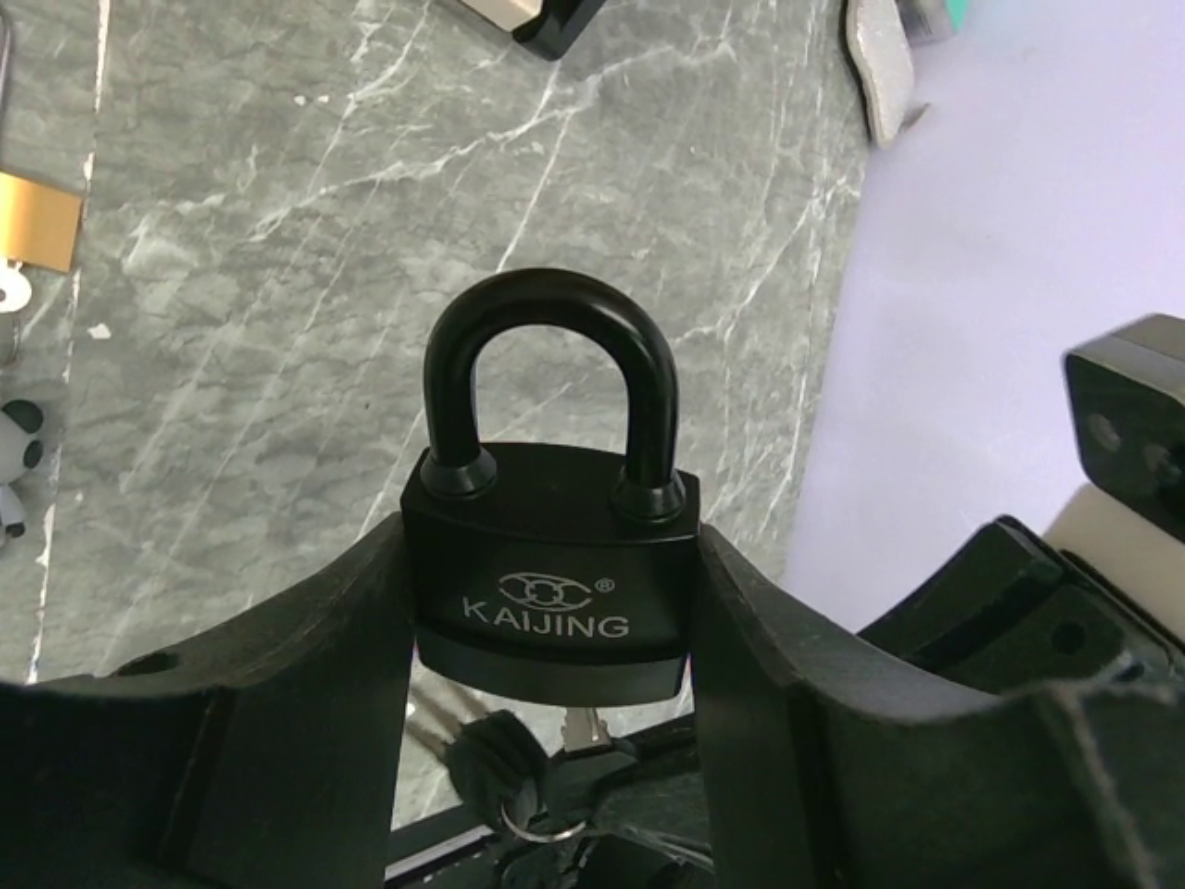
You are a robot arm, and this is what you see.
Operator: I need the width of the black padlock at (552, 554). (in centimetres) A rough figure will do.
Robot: 5
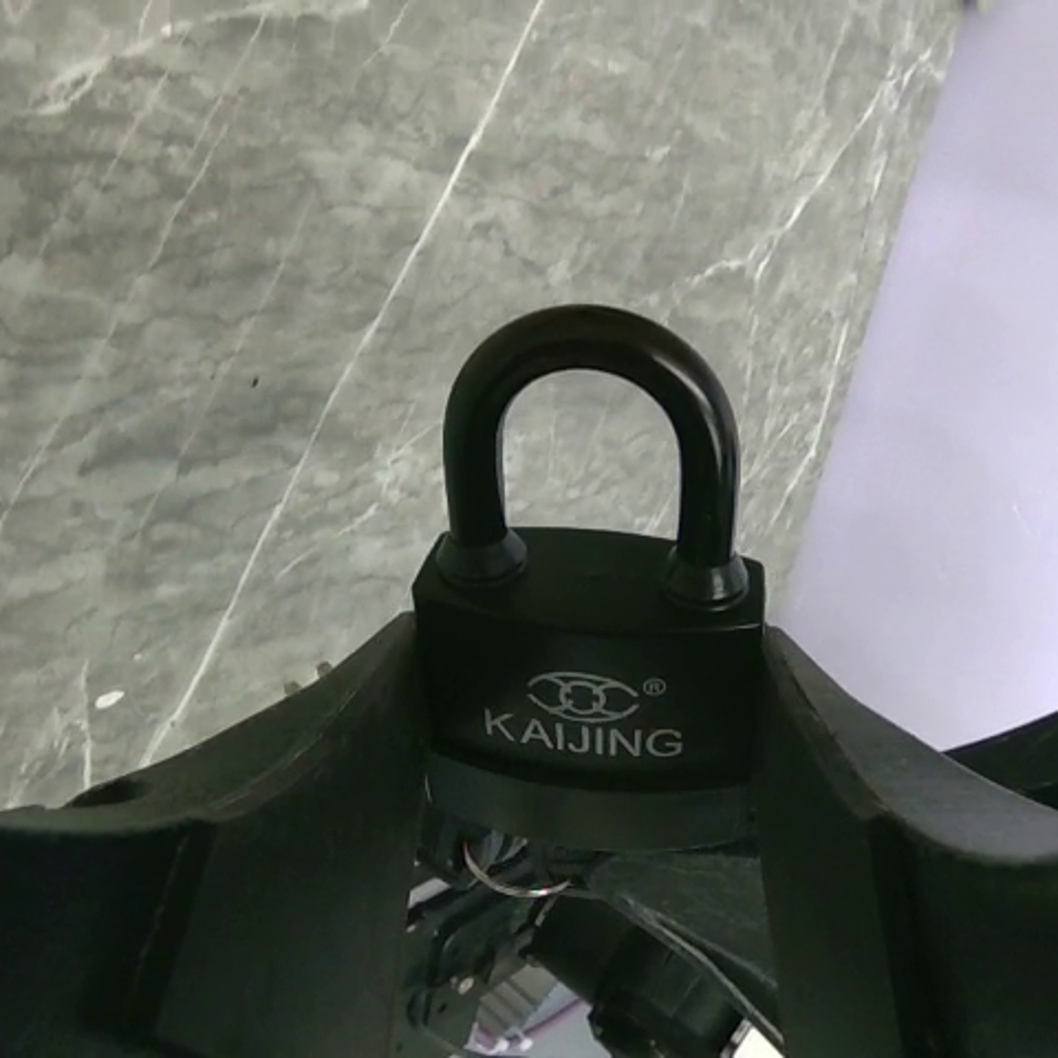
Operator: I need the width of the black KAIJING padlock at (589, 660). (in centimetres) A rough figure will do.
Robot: 5
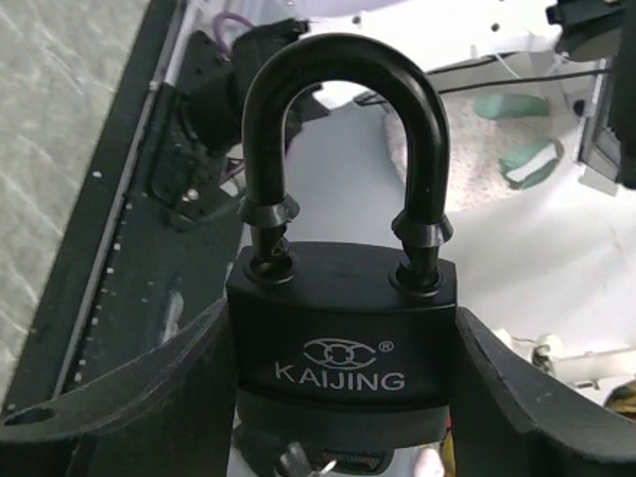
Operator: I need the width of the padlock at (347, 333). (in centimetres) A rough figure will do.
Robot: 4
